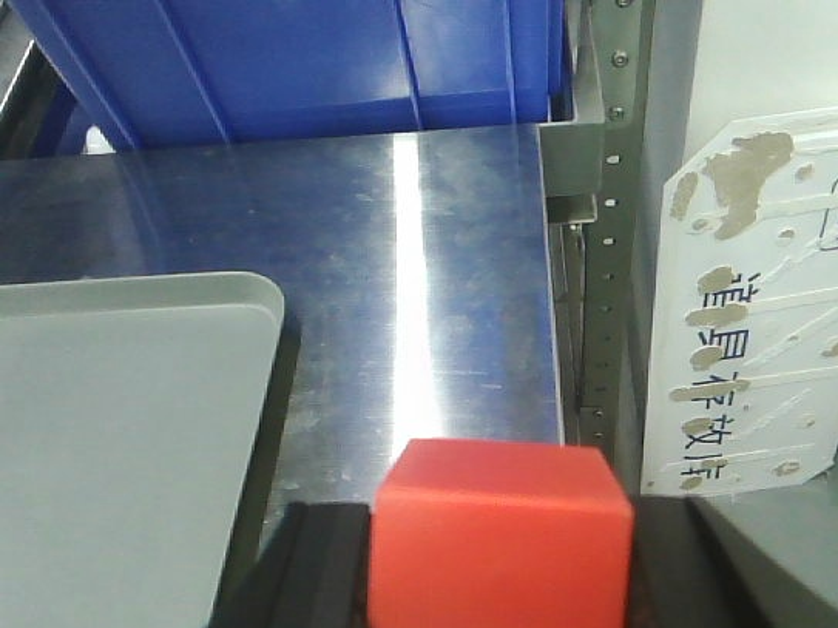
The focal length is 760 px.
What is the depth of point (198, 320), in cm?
40.6
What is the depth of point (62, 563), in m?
0.32
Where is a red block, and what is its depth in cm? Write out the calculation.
Pixel: (502, 539)
Edge pixels: (369, 585), (623, 598)
Apparent span = sqrt((623 - 369)**2 + (598 - 585)**2) = 254 px
Physical span ~ 3.1 cm
Distance from the camera = focal length * physical span / apparent span = 760 * 3.1 / 254 = 9.3 cm
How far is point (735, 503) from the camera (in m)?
1.20
